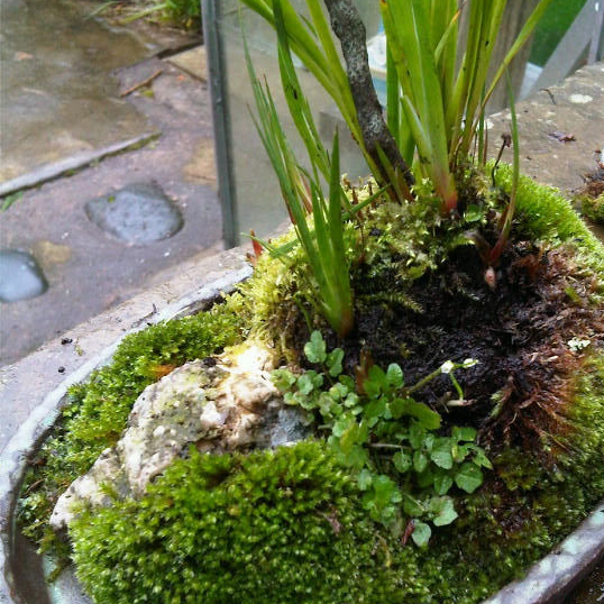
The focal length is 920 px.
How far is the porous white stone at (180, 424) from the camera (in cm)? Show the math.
Endpoints: (50, 521), (304, 425)
Actual span ≈ 9.3 cm
Apparent span = √((304 − 50)² + (521 − 425)²) = 272 px
Distance = focal length × actual span / apparent span = 920 × 9.3 / 272 = 31.5 cm
